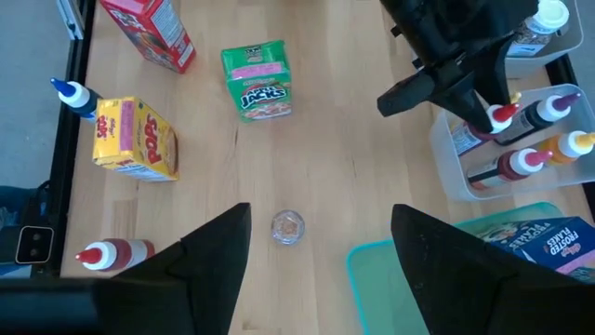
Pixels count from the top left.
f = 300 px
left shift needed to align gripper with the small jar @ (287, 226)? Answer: yep
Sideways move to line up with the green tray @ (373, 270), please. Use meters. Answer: right 0.089 meters
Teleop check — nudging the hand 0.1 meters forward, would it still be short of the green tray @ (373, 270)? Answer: yep
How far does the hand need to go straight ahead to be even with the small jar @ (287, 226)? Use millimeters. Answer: 206 millimeters
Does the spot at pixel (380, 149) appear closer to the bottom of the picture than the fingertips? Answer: nope
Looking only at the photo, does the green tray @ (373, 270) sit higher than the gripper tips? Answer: nope
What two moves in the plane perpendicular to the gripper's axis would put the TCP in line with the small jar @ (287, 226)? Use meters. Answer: left 0.020 meters, down 0.133 meters
